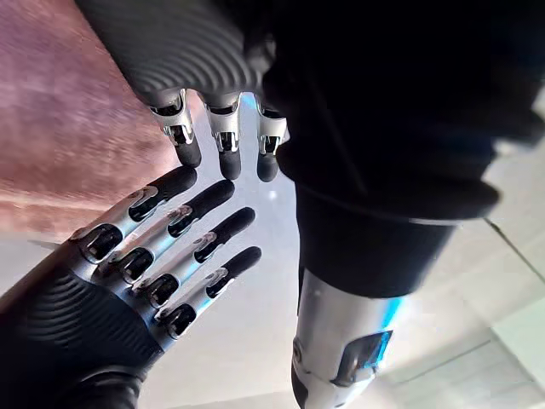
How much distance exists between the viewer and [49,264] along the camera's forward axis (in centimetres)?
7.9

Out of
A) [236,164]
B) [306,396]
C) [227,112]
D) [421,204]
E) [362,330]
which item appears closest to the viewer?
[421,204]

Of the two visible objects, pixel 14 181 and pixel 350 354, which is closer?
pixel 350 354

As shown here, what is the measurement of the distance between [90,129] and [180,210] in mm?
115

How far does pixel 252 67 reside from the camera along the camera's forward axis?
0.224ft

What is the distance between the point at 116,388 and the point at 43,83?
7.45 inches

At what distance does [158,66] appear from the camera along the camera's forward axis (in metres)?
0.072

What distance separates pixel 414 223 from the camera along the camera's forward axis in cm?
6.0

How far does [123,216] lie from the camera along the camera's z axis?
9.5cm

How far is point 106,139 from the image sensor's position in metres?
0.206

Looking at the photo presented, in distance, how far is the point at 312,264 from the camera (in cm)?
8.0

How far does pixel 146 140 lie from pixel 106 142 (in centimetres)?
2.9

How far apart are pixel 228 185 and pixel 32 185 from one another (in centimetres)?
17.5

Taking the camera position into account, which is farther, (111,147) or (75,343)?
(111,147)

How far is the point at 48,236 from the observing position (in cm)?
25.9

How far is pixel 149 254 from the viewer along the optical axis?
3.97 inches

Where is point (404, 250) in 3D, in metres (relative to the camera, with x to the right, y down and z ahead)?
(0.030, 0.009, 0.061)

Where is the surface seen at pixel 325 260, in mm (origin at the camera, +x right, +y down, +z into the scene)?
(14, 14, 75)

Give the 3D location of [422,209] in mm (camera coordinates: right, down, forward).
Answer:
(32, -1, 58)

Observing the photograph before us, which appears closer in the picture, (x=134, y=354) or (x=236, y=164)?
(x=134, y=354)

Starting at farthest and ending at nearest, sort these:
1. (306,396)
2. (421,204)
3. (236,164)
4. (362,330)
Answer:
(236,164)
(306,396)
(362,330)
(421,204)

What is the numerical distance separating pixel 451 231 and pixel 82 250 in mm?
107
